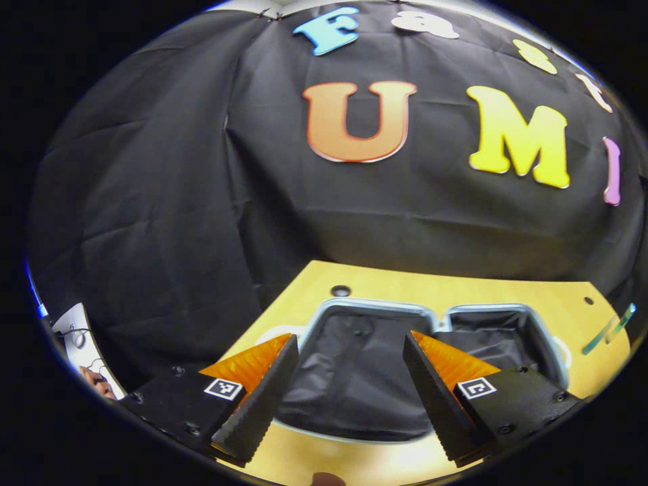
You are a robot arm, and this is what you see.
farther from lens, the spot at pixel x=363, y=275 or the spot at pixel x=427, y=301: the spot at pixel x=363, y=275
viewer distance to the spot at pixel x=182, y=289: 63.3 centimeters
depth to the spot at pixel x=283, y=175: 58.4 centimeters
